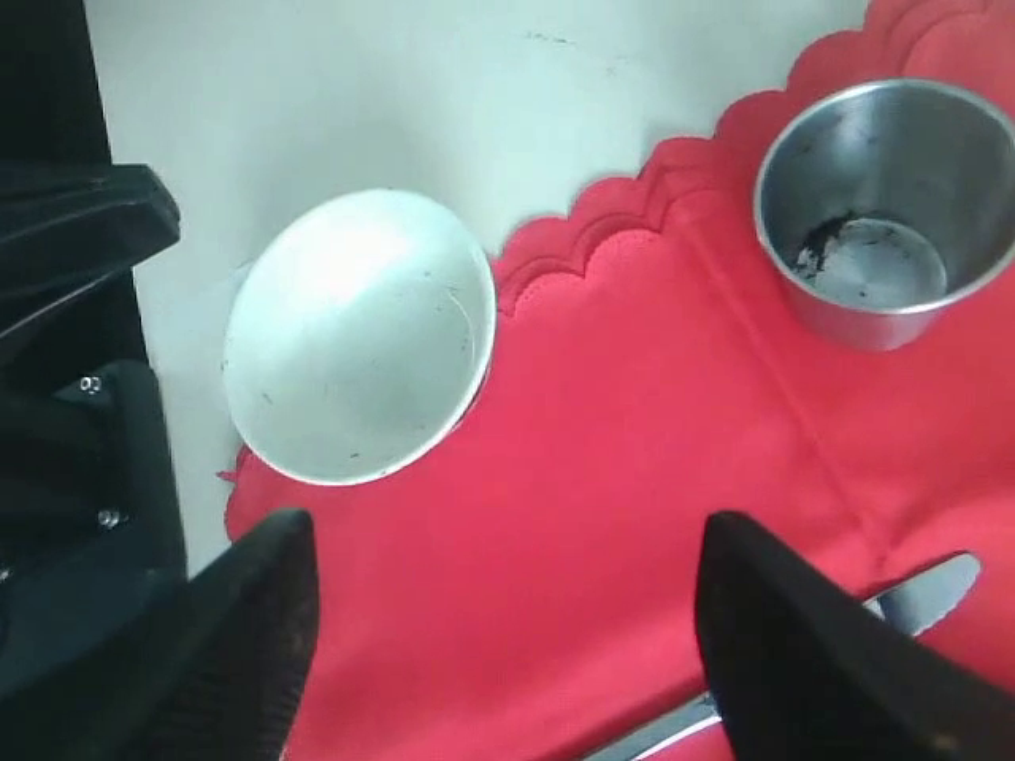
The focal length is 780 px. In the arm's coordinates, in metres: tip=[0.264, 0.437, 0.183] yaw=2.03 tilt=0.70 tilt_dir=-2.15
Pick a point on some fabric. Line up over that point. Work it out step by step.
Fabric: at (509, 579)
Where the gripper would land: (699, 551)
Error right in the image: about -0.076 m
Error up in the image: about -0.012 m
Image right, in the arm's axes = (cos(yaw), sin(yaw)) = (cos(2.03), sin(2.03)) = (-0.443, 0.896)
Image up, in the arm's axes = (-sin(yaw), cos(yaw)) = (-0.896, -0.443)
Move = error right * image right + error up * image up = -0.076 * (-0.443, 0.896) + (-0.012) * (-0.896, -0.443) = (0.044, -0.063) m
New position = tip + move = (0.264, 0.437) + (0.044, -0.063) = (0.308, 0.374) m
Distance to move = sqrt(0.044^2 + (-0.063)^2) = 0.077 m
Lined up before the move (within 0.02 m)? 0.077 >= 0.02, so no
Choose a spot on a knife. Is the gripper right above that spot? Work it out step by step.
Knife: at (928, 595)
Where the gripper would land: (699, 551)
Error right in the image: about 0.076 m
Error up in the image: about -0.012 m
Image right, in the arm's axes = (cos(yaw), sin(yaw)) = (cos(2.03), sin(2.03)) = (-0.443, 0.896)
Image up, in the arm's axes = (-sin(yaw), cos(yaw)) = (-0.896, -0.443)
Move = error right * image right + error up * image up = 0.076 * (-0.443, 0.896) + (-0.012) * (-0.896, -0.443) = (-0.023, 0.073) m
New position = tip + move = (0.264, 0.437) + (-0.023, 0.073) = (0.241, 0.510) m
Distance to move = sqrt((-0.023)^2 + 0.073^2) = 0.077 m
Lined up (within 0.02 m)? 0.077 >= 0.02, so no
